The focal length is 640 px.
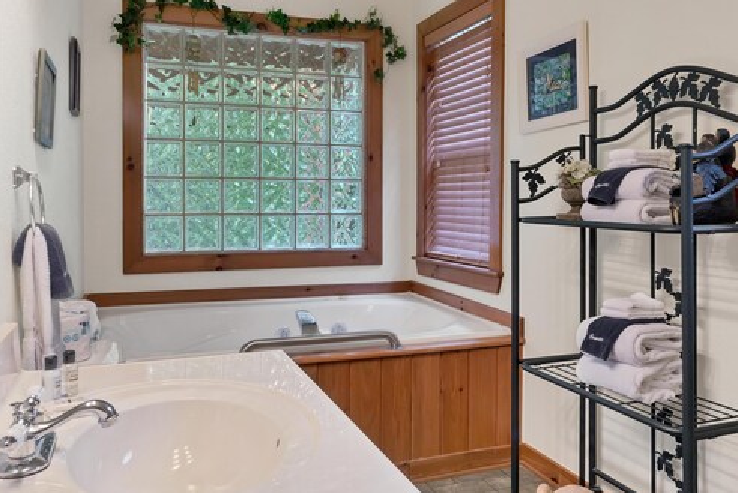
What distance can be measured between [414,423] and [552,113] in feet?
4.61

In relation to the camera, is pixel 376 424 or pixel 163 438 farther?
pixel 376 424

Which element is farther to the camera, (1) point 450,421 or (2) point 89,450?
(1) point 450,421

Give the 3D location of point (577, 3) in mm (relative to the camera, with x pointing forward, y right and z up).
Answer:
(2419, 815, 947)

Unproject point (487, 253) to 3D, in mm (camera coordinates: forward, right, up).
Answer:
(3146, 591, -33)

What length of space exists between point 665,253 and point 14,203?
6.32 feet

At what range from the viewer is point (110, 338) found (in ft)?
10.6

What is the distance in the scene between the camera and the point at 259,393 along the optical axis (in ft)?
4.54

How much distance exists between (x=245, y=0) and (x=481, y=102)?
5.00 feet

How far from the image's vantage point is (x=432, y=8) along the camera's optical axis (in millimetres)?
3662

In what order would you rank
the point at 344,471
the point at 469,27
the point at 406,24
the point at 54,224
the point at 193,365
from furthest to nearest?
the point at 406,24 > the point at 469,27 > the point at 54,224 > the point at 193,365 > the point at 344,471

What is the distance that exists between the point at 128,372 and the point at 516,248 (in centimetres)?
134

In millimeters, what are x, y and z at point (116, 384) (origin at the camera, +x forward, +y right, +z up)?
(1475, -564, -307)

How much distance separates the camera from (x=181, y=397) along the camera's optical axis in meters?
1.37

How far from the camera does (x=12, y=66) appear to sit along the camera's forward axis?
1.66 m

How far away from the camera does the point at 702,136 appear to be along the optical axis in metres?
1.83

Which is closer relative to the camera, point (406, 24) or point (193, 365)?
point (193, 365)

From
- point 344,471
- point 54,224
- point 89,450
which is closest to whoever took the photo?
point 344,471

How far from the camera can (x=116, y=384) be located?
4.84 feet

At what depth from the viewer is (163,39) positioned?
3574 mm

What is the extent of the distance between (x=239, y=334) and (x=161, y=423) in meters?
2.24

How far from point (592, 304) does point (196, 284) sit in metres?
2.28

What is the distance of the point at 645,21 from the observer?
6.79 feet
